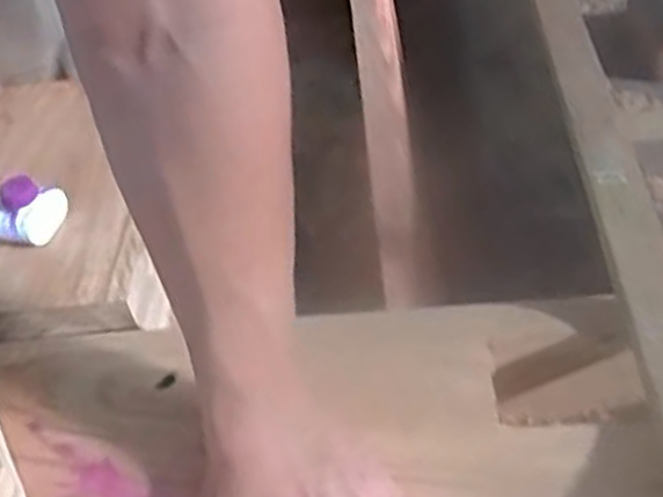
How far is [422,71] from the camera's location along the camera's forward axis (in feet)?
4.81

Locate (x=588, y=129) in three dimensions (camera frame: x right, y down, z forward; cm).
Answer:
(20.5, -9.5, 65.1)

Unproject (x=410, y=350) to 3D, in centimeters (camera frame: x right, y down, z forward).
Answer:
(5.2, 6.6, 55.1)

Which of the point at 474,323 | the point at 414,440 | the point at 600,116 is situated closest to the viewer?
the point at 414,440

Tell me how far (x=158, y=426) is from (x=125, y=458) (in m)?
0.03

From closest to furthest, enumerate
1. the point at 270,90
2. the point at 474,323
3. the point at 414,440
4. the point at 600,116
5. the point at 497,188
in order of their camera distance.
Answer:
1. the point at 270,90
2. the point at 414,440
3. the point at 474,323
4. the point at 600,116
5. the point at 497,188

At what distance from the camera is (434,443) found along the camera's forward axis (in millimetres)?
501

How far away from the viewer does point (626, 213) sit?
22.87 inches

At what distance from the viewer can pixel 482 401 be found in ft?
1.70

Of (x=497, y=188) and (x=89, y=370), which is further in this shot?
(x=497, y=188)

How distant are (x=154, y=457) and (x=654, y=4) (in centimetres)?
119.7

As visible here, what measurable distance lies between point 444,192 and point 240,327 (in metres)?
1.01

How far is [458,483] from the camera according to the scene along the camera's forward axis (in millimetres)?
490

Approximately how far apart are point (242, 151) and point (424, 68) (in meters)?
1.18

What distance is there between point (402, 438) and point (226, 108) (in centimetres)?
26.0

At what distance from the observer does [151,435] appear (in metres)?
0.52

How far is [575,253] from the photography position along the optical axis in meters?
1.14

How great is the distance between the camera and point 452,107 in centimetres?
140.9

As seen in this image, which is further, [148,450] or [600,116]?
[600,116]

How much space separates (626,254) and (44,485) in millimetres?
402

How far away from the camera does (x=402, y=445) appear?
1.643 ft

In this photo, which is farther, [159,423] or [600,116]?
[600,116]

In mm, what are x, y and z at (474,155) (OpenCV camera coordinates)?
(236, -153, 1349)
